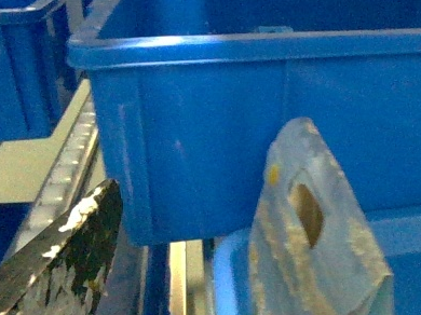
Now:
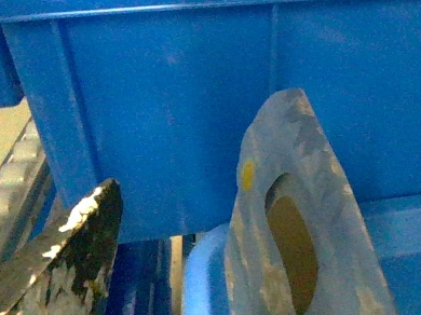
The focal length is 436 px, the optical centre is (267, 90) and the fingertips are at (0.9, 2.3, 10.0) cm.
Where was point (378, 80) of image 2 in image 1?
[363, 116]
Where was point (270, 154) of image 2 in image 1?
[289, 158]
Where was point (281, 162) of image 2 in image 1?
[298, 162]
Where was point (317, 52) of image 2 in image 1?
[317, 94]
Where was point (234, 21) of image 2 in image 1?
[258, 71]
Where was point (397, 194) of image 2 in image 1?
[380, 207]
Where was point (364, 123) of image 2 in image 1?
[353, 150]
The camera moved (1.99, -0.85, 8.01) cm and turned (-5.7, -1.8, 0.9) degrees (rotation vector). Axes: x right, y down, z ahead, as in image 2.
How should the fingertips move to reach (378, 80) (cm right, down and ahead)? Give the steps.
Same point in image 1: (363, 116)
Lens distortion: small
Without the rotation = (363, 116) rotated by (5.7, 1.8, -0.9) degrees = (377, 71)
Parallax in y = 71 − 80 = -9 px, too small to triangulate
Depth ≈ 24.8 cm
Right of the camera = (x − centre x) × depth / focal length = (378 − 267) × 24.8 / 436 = 6.3 cm
Down from the camera = (y − centre y) × depth / focal length = (80 − 90) × 24.8 / 436 = -0.6 cm
From the fingertips = (right, down, depth) − fingertips = (6.3, -0.6, 24.8) − (0.9, 2.3, 10.0) = (5.4, -2.9, 14.8) cm
Between the fingers? no
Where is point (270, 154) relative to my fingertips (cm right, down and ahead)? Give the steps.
Same point in image 1: (289, 158)
Lens distortion: small
Without the rotation = (289, 158) rotated by (5.7, 1.8, -0.9) degrees = (303, 114)
Parallax in y = 114 − 154 = -40 px
Pixels from centre = 114 − 90 = 24 px
Depth = (focal length × move down − pixels from centre × move ahead) / parallax = (436 × (-0.85) − 24 × 8.01) / (-40) = (-370.6 − 192.24) / (-40) = -562.84 / (-40) = 14.1 cm
Right of the camera = (x − centre x) × depth / focal length = (270 − 267) × 14.1 / 436 = 0.1 cm
Down from the camera = (y − centre y) × depth / focal length = (154 − 90) × 14.1 / 436 = 2.1 cm
From the fingertips = (right, down, depth) − fingertips = (0.1, 2.1, 14.1) − (0.9, 2.3, 10.0) = (-0.8, -0.2, 4.1) cm
Between the fingers? no
